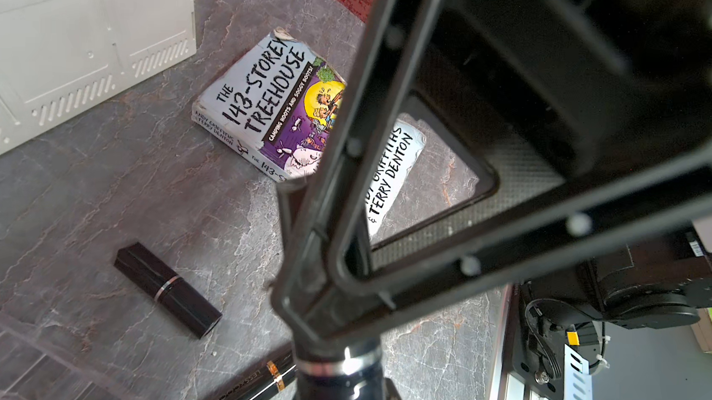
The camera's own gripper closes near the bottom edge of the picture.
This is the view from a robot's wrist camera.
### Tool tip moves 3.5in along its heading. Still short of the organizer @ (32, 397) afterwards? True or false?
false

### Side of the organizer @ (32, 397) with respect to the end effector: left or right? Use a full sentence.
Compared with the jaws, the organizer @ (32, 397) is off to the left.

